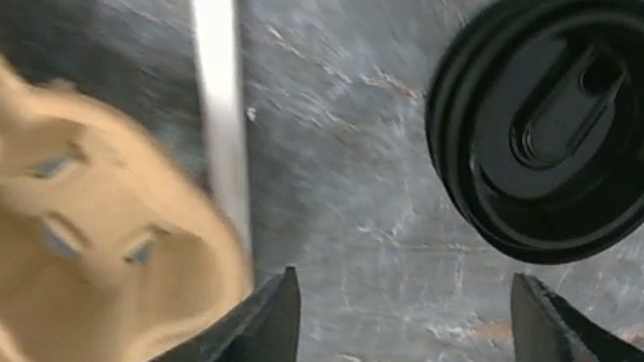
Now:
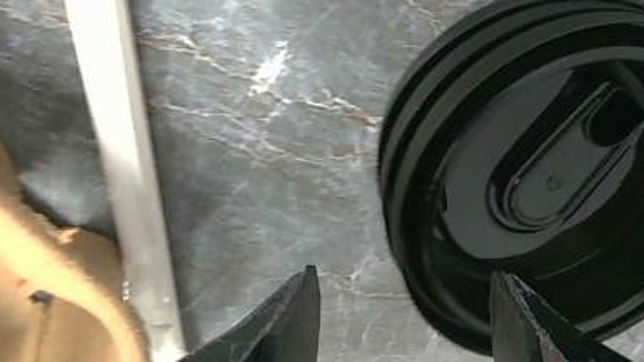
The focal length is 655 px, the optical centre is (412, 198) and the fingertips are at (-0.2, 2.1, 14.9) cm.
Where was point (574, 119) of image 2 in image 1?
[570, 74]
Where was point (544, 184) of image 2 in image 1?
[552, 128]
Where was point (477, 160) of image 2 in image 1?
[500, 112]
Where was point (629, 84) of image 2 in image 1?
[610, 46]
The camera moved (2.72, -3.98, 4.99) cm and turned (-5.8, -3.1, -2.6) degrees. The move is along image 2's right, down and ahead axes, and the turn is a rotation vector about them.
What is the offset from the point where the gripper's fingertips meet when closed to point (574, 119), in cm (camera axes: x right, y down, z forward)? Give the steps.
Match in image 1: (570, 74)
Lens distortion: small
With the camera's turn undone = (570, 74) rotated by (5.8, 3.1, 2.6) degrees = (620, 10)
Parallax in y = 10 - 119 = -109 px
Pixels from centre = 10 - 198 = -188 px
Depth = (focal length × move down - pixels from centre × move ahead) / parallax = (655 × (-3.98) - (-188) × 4.99) / (-109) = (-2606.9 - (-938.12)) / (-109) = -1668.78 / (-109) = 15.3 cm
Right of the camera = (x - centre x) × depth / focal length = (574 - 412) × 15.3 / 655 = 3.8 cm
Down from the camera = (y - centre y) × depth / focal length = (119 - 198) × 15.3 / 655 = -1.8 cm
Offset = (right, down, depth) - fingertips = (3.8, -1.8, 15.3) - (-0.2, 2.1, 14.9) = (4.0, -3.9, 0.4) cm
If I closed now, would that point be between the fingertips? no
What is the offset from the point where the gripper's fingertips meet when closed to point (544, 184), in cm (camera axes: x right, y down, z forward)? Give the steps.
Match in image 1: (552, 128)
Lens distortion: small
With the camera's turn undone = (552, 128) rotated by (5.8, 3.1, 2.6) degrees = (597, 66)
Parallax in y = 66 - 184 = -118 px
Pixels from centre = 66 - 198 = -132 px
Depth = (focal length × move down - pixels from centre × move ahead) / parallax = (655 × (-3.98) - (-132) × 4.99) / (-118) = (-2606.9 - (-658.68)) / (-118) = -1948.22 / (-118) = 16.5 cm
Right of the camera = (x - centre x) × depth / focal length = (544 - 412) × 16.5 / 655 = 3.3 cm
Down from the camera = (y - centre y) × depth / focal length = (184 - 198) × 16.5 / 655 = -0.4 cm
Offset = (right, down, depth) - fingertips = (3.3, -0.4, 16.5) - (-0.2, 2.1, 14.9) = (3.5, -2.5, 1.6) cm
If I closed now, would that point be between the fingertips? no
